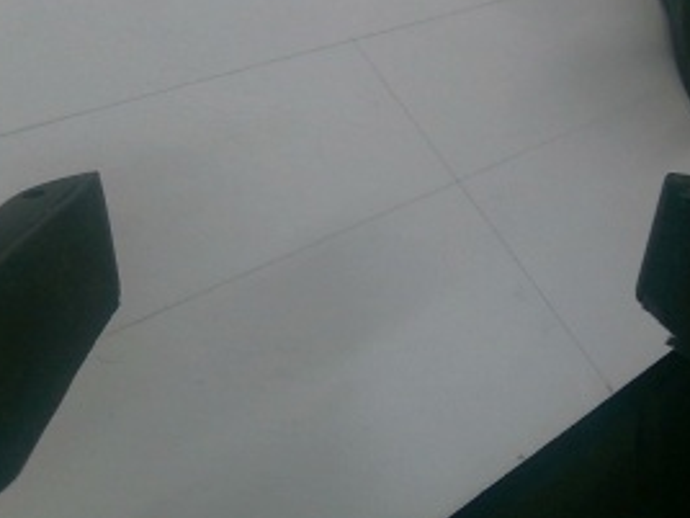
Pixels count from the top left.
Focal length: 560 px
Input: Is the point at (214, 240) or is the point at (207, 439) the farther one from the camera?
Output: the point at (214, 240)
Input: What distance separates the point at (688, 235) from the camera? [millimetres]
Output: 85 millimeters
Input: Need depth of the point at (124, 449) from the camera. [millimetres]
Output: 174 millimeters
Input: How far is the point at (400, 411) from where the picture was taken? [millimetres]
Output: 198 millimeters
